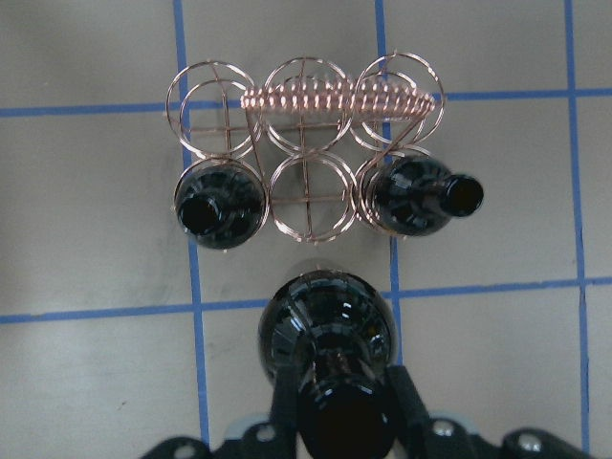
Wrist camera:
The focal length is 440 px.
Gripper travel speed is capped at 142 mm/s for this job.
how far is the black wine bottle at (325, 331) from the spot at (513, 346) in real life 447 millimetres
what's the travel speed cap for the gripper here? 142 mm/s
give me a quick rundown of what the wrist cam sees The camera looks down on a copper-coloured wire rack with dark bottles in two of its ring slots. Another dark bottle is at the gripper, near the bottom of the view. Everything is over a pale surface marked with blue lines.
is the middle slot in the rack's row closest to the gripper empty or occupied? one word Empty
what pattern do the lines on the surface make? Blue lines cross to form a grid of large squares on a pale surface.
